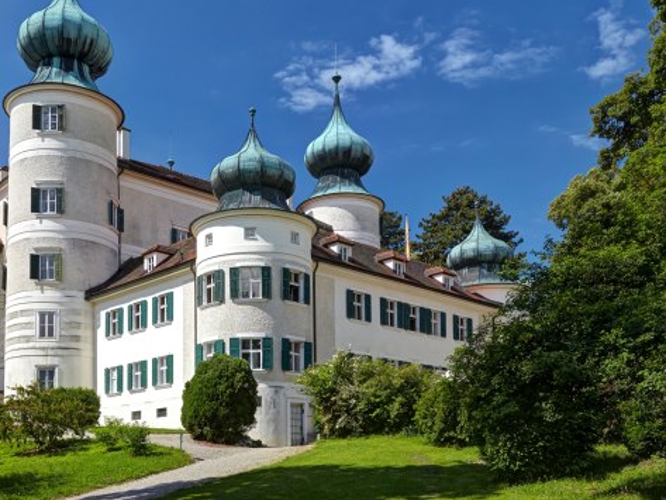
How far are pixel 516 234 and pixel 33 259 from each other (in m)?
38.8

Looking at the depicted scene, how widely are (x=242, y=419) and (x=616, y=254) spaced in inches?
716

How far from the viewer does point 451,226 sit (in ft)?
218

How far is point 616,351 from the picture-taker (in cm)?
1271

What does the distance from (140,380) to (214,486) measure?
703 inches

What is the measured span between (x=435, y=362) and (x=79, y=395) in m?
16.0

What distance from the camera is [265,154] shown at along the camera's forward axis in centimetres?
3552

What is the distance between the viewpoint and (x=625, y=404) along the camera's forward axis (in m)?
12.4

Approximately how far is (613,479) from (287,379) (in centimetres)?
1798

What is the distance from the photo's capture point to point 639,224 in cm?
1447

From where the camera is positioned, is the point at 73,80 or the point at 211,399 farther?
the point at 73,80

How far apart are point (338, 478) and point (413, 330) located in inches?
897

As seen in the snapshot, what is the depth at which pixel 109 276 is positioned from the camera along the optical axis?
41.0 m

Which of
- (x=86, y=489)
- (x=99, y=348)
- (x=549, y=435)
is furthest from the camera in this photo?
(x=99, y=348)

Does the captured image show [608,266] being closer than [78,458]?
Yes

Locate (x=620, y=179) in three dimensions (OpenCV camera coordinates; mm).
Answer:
(6573, -1616, 22646)

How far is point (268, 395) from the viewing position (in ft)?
109

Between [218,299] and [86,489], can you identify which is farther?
[218,299]

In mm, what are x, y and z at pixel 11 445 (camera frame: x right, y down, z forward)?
(-9140, 5577, 27200)

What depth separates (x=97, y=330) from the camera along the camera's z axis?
131ft

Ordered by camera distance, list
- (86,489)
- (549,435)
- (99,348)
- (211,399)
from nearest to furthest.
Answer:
1. (549,435)
2. (86,489)
3. (211,399)
4. (99,348)

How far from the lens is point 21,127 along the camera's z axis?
40.0 m

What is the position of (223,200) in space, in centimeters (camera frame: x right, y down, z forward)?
(-409, -184, 3594)
